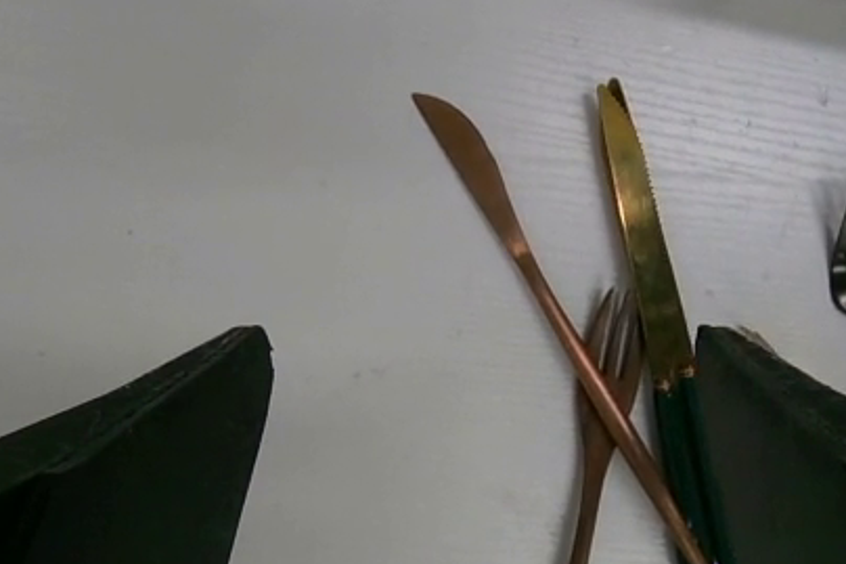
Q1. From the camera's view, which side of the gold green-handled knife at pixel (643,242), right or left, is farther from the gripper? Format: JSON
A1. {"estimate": "right"}

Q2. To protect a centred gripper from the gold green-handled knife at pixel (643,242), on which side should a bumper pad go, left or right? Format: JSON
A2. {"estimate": "right"}

